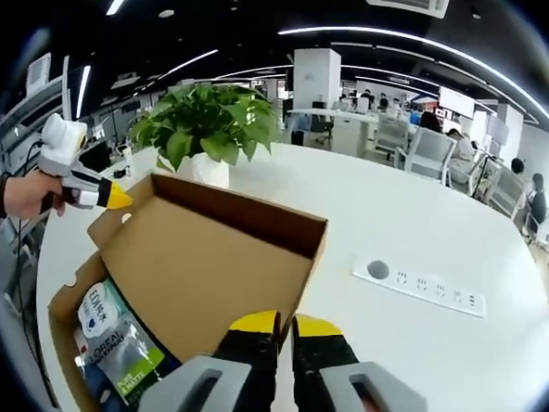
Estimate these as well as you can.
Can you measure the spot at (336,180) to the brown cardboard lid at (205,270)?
approx. 49 cm
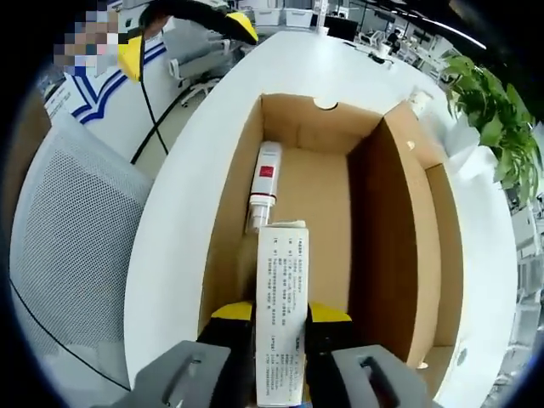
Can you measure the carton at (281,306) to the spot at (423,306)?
approx. 12 cm
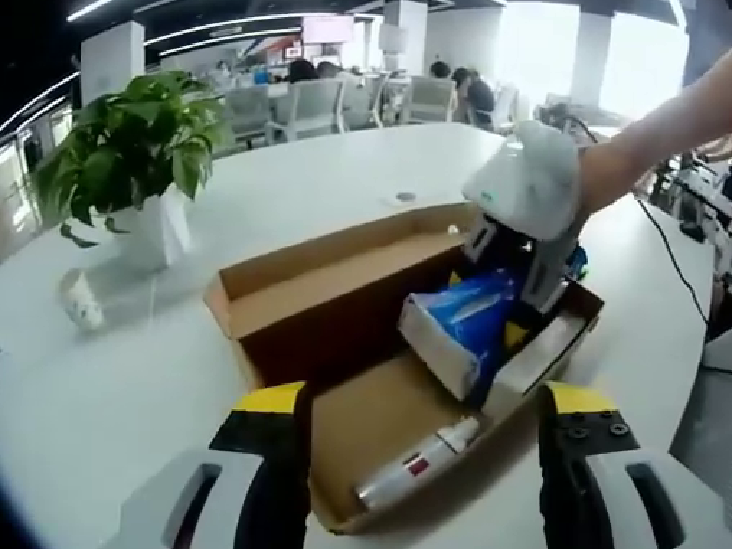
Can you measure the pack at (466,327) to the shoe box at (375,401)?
approx. 11 cm
